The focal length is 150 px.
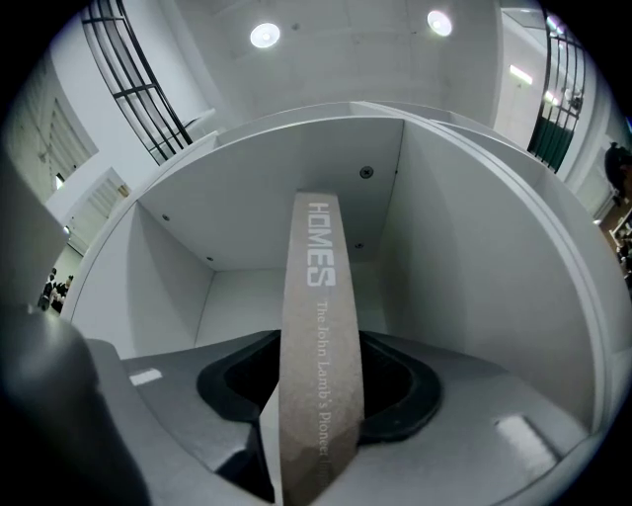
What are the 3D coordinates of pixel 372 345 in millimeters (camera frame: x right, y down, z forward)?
(30, 48, 70)

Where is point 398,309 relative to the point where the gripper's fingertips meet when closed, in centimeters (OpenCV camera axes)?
(11.7, 2.1, 7.2)

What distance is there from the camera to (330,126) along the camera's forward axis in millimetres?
115

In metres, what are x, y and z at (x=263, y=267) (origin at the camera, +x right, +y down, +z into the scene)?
(-0.117, 0.028, 0.320)

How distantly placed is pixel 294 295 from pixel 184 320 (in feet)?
1.040

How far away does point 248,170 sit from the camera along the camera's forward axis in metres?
0.149

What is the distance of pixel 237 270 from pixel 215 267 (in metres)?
0.059

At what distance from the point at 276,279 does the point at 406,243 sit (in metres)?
0.247

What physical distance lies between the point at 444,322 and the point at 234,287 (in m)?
0.360

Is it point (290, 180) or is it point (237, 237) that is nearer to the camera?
point (290, 180)

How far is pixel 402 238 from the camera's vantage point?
158mm

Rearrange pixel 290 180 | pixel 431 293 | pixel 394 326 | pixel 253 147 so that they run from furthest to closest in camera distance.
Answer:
pixel 394 326 → pixel 290 180 → pixel 253 147 → pixel 431 293

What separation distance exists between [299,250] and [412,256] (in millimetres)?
116

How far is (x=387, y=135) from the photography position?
116 millimetres

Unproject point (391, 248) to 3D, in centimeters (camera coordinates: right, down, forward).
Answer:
(10.6, -0.8, 19.6)

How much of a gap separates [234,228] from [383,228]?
237 millimetres

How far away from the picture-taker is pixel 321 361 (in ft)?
0.213

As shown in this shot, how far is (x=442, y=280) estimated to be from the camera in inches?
3.58

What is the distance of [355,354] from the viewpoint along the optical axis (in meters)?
0.067

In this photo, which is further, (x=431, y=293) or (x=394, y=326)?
(x=394, y=326)

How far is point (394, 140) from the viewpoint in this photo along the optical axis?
4.67 inches

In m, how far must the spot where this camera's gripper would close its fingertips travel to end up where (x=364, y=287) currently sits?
0.179

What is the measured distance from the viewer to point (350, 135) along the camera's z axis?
120 millimetres

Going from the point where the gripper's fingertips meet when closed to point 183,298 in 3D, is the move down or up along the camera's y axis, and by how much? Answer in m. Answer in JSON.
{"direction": "down", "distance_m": 0.038}

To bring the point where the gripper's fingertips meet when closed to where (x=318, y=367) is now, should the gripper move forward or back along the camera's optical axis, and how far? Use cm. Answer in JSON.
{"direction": "back", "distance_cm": 4.3}

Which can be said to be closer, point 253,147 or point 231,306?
point 253,147

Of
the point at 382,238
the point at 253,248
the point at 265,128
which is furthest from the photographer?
the point at 265,128
